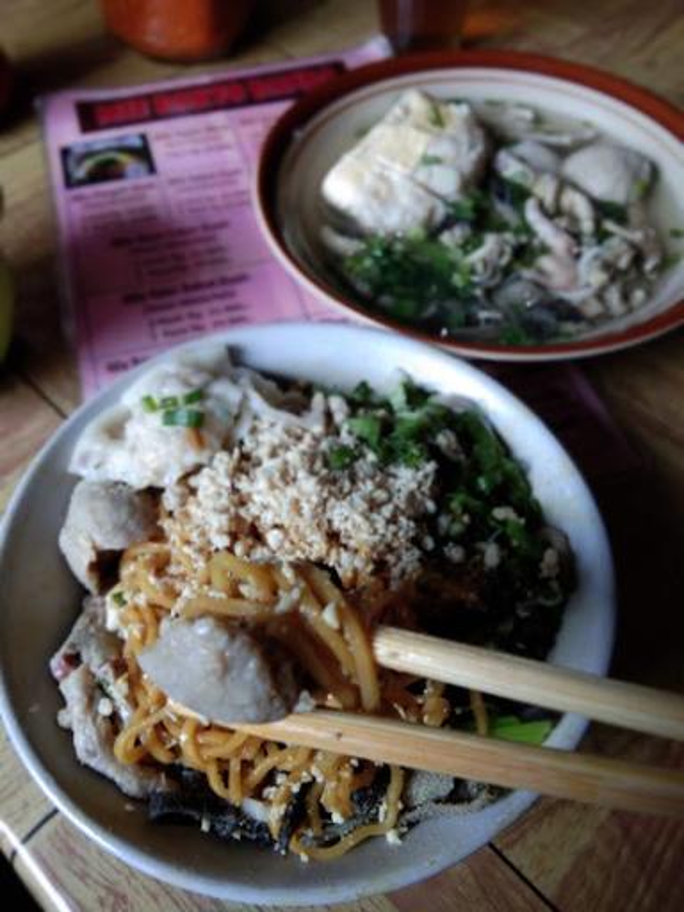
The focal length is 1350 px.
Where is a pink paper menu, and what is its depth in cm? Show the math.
Pixel: (209, 236)
Endpoints: (43, 123), (636, 460)
Size in the image = sqrt((636 - 43)^2 + (460 - 123)^2) = 682 px
Actual size: about 30.5 cm
Depth = focal length * actual size / size in the image = 1350 * 30.5 / 682 = 60.4 cm
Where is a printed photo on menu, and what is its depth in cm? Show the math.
Pixel: (107, 161)
Endpoints: (63, 166), (150, 154)
Size in the image = sqrt((150 - 63)^2 + (166 - 154)^2) = 88 px
Actual size: about 4.1 cm
Depth = focal length * actual size / size in the image = 1350 * 4.1 / 88 = 62.9 cm
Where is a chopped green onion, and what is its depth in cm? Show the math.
Pixel: (521, 729)
Endpoints: (490, 727), (549, 732)
Size in the image = sqrt((549 - 490)^2 + (732 - 727)^2) = 59 px
Actual size: about 1.8 cm
Depth = focal length * actual size / size in the image = 1350 * 1.8 / 59 = 41.2 cm
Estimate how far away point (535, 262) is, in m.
0.577
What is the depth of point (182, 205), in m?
0.616
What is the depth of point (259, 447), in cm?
46.2
